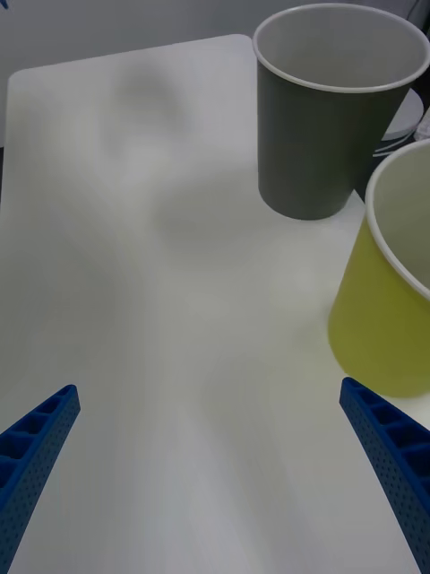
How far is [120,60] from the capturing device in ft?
2.79

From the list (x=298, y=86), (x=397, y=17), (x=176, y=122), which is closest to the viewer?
(x=298, y=86)

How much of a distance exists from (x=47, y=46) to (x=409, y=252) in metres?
1.64

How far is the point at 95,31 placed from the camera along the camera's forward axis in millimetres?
1424

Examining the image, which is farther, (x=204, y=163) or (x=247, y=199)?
(x=204, y=163)

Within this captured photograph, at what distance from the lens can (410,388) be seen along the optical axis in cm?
37.4

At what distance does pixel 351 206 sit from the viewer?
586 millimetres

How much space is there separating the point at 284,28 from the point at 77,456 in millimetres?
601

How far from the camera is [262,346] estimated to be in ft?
1.52

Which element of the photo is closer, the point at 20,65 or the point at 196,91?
the point at 196,91

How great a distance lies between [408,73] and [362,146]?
10.6cm

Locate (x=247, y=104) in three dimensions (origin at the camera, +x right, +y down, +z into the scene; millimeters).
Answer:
(77, -394, 743)

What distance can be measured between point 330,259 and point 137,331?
0.30 meters

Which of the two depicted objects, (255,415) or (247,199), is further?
(247,199)

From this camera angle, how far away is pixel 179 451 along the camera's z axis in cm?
40.0

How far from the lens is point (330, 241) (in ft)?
1.80

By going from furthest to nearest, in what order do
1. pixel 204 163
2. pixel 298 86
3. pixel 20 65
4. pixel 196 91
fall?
1. pixel 20 65
2. pixel 196 91
3. pixel 204 163
4. pixel 298 86

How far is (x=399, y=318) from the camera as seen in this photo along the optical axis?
28.8 cm

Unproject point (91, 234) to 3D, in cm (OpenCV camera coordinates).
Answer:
(-19.2, -8.9, 56.7)

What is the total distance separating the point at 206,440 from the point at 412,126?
6.438 ft

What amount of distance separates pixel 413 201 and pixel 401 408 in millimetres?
241

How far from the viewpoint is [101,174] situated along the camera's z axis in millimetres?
642

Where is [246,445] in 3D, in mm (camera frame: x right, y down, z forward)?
(41, 178, 402)
